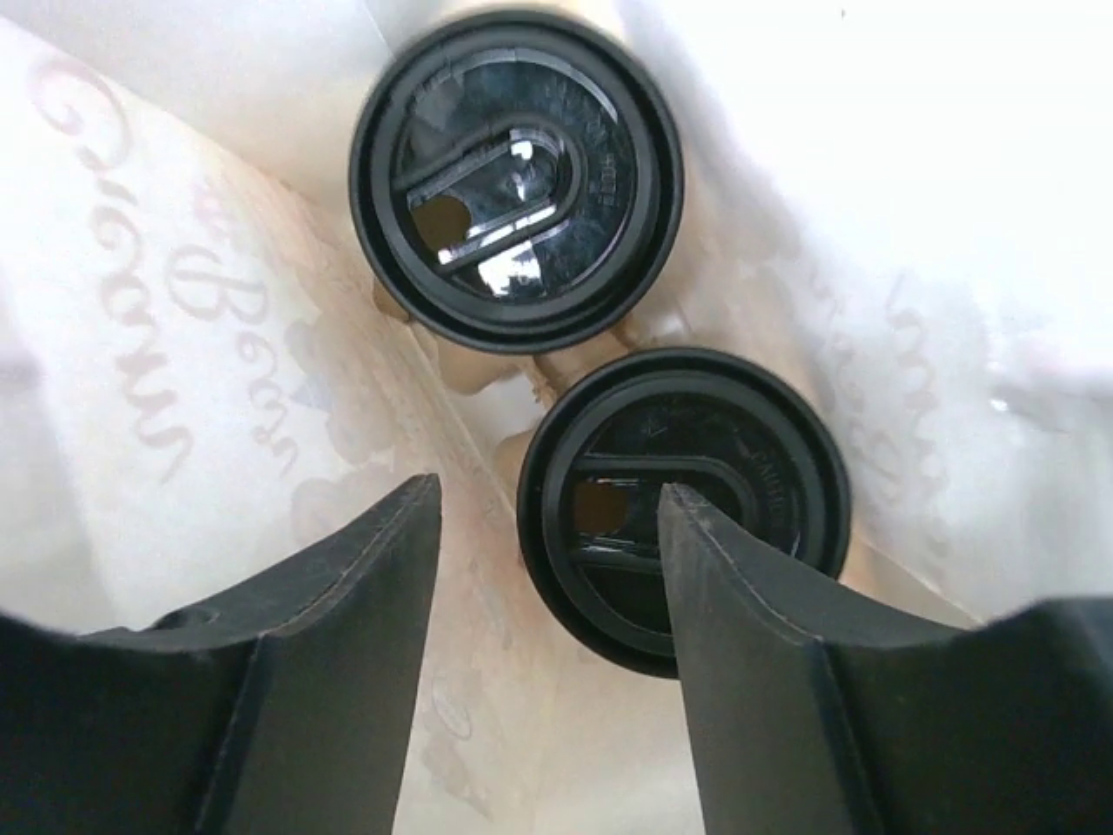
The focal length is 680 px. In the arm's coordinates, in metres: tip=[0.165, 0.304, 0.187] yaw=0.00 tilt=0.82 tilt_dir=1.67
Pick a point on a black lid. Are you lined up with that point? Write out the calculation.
Black lid: at (701, 418)
Going straight down, the gripper lands at: (556, 483)
Gap right in the picture: about 0.035 m
Gap up in the picture: about 0.016 m
Picture right, in the arm's axes = (cos(yaw), sin(yaw)) = (cos(0.00), sin(0.00)) = (1.000, 0.000)
Picture up, in the arm's axes = (-sin(yaw), cos(yaw)) = (0.000, 1.000)
Move = gap right * picture right + gap up * picture up = 0.035 * (1.000, 0.000) + 0.016 * (0.000, 1.000) = (0.035, 0.016) m
New position = tip + move = (0.165, 0.304) + (0.035, 0.016) = (0.200, 0.320) m
Length of the move = sqrt(0.035^2 + 0.016^2) = 0.038 m
Lined up (within 0.02 m)? 0.038 >= 0.02, so no
